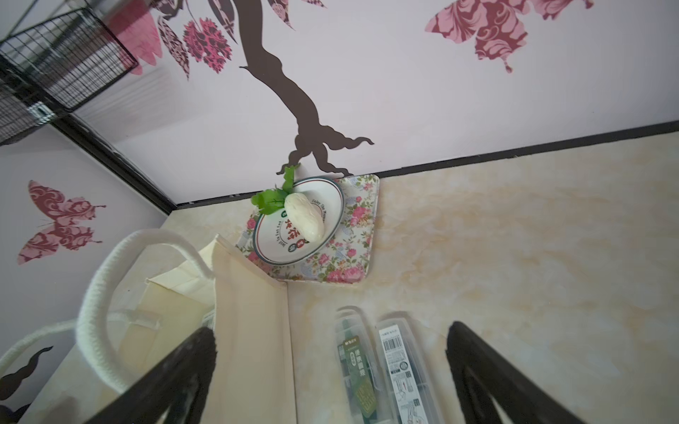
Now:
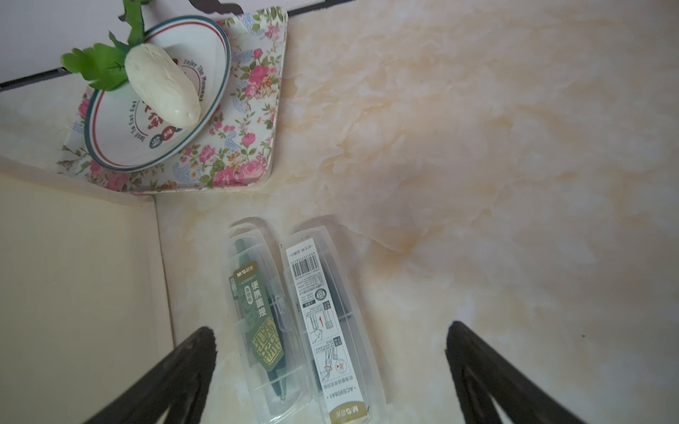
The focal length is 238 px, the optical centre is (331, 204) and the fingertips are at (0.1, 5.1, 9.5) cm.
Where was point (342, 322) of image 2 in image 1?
[419, 388]
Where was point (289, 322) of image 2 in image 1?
[380, 384]
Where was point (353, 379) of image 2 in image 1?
out of view
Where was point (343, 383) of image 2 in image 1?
out of view
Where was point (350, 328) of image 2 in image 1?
[426, 394]
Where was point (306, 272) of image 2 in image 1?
[393, 348]
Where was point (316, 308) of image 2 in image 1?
[400, 376]
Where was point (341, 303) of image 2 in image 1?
[418, 375]
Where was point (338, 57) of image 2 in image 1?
[411, 206]
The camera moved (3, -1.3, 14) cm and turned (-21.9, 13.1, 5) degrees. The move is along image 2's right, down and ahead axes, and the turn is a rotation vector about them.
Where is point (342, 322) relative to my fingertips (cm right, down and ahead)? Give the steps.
Same point in image 1: (419, 388)
Lens distortion: small, but non-square pixels can throw off triangulation
Depth by eye ≈ 17.0 cm
Right of the camera ≈ 0.8 cm
Down from the camera ≈ 7.9 cm
From the fingertips = (right, down, depth) − fingertips = (0.8, 7.9, 17.0) − (0.1, 5.1, 9.5) = (0.7, 2.8, 7.5) cm
Between the fingers? no
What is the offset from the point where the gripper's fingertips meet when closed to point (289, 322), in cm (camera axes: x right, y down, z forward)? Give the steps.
Same point in image 1: (380, 384)
Lens distortion: small, but non-square pixels can throw off triangulation
Depth by eye ≈ 18.2 cm
Right of the camera ≈ -3.2 cm
Down from the camera ≈ 8.5 cm
From the fingertips = (right, down, depth) − fingertips = (-3.2, 8.5, 18.2) − (0.1, 5.1, 9.5) = (-3.3, 3.4, 8.7) cm
Between the fingers? no
